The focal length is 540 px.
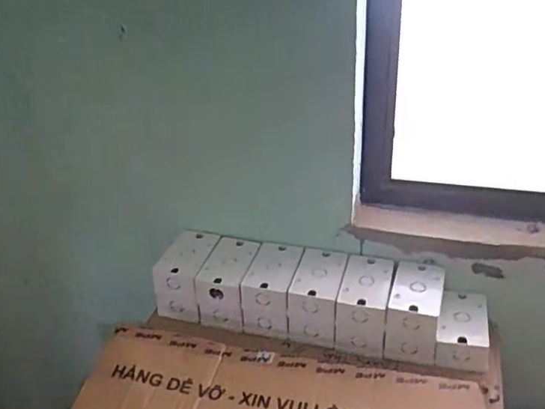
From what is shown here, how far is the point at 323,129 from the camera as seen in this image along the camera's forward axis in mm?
632

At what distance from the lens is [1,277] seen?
103.0 centimetres

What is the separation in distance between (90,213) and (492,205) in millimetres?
636

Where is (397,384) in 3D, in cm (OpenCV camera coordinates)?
(14.4, 20.8, 62.1)

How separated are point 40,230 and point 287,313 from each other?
1.649 feet

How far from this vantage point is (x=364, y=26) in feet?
2.289

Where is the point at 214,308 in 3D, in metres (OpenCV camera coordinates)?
(-0.079, 0.142, 0.737)

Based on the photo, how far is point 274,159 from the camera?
2.012ft

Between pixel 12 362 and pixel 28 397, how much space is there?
0.080 metres

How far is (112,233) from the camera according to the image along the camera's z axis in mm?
928

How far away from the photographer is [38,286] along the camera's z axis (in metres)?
1.034

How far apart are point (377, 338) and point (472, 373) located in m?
0.122

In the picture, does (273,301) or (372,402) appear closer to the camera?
(372,402)

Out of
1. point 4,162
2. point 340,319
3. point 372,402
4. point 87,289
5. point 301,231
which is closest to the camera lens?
point 372,402

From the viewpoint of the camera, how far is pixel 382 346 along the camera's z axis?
0.694m

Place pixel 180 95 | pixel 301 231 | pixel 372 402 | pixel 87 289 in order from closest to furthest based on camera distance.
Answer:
1. pixel 180 95
2. pixel 372 402
3. pixel 301 231
4. pixel 87 289

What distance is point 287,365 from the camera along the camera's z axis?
661mm

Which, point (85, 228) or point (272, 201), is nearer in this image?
point (272, 201)

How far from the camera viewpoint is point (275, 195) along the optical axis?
70.0 centimetres

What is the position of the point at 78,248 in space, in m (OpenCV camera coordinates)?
(-0.345, 0.078, 0.977)

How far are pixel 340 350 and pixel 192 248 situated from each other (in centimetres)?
25.6

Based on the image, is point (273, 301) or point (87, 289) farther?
point (87, 289)

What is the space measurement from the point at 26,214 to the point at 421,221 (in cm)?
65.7
